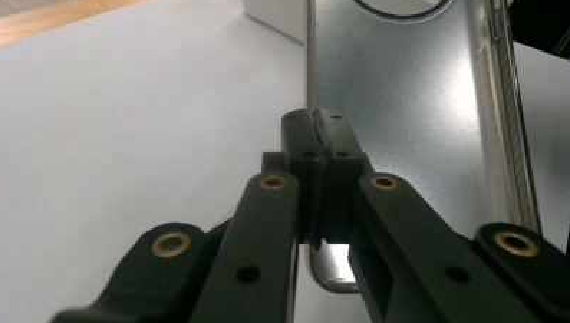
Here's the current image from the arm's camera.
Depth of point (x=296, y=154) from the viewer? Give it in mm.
around 89mm

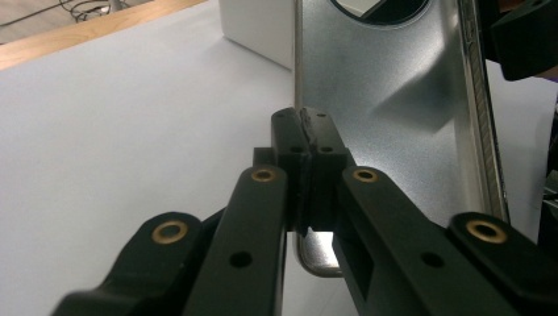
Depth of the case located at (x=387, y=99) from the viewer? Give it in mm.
around 163mm

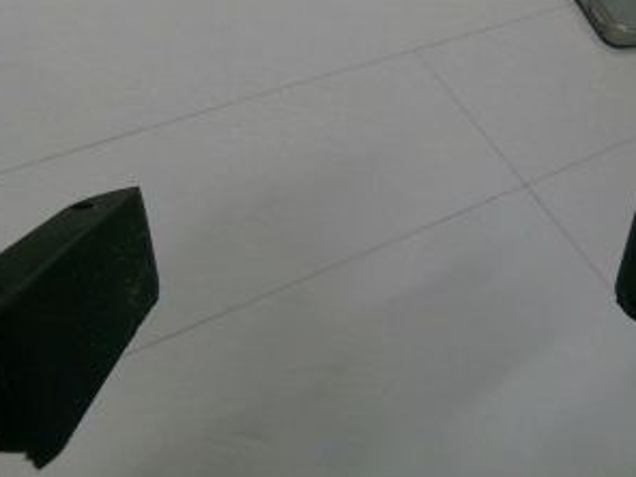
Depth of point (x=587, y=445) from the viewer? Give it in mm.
around 136mm

